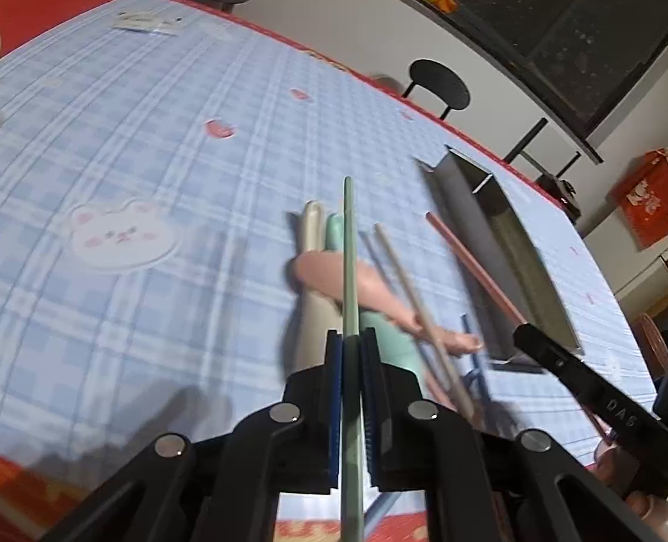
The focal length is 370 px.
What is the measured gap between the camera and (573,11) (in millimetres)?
1057

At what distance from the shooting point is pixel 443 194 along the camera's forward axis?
1.376ft

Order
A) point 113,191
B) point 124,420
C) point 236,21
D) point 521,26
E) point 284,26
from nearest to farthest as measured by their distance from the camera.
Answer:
1. point 124,420
2. point 113,191
3. point 236,21
4. point 284,26
5. point 521,26

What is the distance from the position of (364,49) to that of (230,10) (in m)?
0.516

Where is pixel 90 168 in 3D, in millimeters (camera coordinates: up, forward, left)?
(62, 186, 154)

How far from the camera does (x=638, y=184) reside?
149.5cm

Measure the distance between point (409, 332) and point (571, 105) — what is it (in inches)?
76.02

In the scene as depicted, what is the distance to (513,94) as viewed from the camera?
1.311 m

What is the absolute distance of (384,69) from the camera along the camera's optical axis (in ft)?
4.038

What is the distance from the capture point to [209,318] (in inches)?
7.00

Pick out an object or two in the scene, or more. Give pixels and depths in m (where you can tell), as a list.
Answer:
- pink chopstick (472,264)
- tray (466,222): 0.370 m
- pale green chopstick (349,276)

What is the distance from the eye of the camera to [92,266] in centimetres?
15.6

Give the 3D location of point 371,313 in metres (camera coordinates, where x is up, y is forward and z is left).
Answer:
(-0.026, 0.219, -0.023)

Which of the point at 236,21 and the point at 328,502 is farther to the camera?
the point at 236,21

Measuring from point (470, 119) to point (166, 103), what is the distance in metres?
1.459

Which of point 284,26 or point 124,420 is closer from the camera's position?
point 124,420

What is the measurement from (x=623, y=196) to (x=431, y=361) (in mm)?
2173

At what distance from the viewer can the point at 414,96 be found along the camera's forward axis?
128.6cm
